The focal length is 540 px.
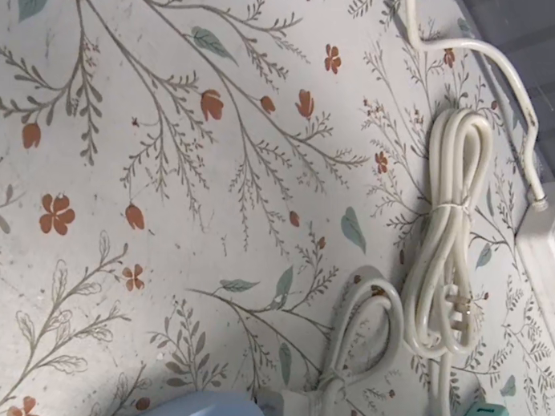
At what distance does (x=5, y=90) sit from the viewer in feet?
0.686

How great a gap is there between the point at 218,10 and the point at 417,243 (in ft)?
0.715

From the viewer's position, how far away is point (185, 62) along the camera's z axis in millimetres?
281

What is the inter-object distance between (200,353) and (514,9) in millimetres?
425

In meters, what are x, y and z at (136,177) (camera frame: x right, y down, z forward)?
(-0.066, -0.013, 0.251)

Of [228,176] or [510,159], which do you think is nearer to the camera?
[228,176]

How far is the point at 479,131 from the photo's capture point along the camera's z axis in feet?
1.597

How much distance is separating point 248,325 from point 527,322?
1.191ft

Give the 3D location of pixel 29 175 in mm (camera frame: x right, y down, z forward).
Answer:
(-101, -13, 211)

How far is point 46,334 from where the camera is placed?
0.678 feet

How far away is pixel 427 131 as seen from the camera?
450 millimetres

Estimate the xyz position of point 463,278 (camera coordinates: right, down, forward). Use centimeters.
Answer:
(13.7, 5.4, 45.0)

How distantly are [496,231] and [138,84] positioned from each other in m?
0.373

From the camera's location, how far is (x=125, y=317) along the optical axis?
0.774 feet

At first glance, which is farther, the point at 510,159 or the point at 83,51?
the point at 510,159

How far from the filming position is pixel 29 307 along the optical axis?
203mm

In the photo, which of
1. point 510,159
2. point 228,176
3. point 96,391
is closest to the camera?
point 96,391

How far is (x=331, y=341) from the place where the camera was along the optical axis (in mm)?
340

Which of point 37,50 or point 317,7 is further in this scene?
point 317,7

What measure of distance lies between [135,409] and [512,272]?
412mm

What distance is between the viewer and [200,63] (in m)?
0.289

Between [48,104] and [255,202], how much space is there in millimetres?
124

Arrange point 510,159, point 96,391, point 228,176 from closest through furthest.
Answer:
1. point 96,391
2. point 228,176
3. point 510,159
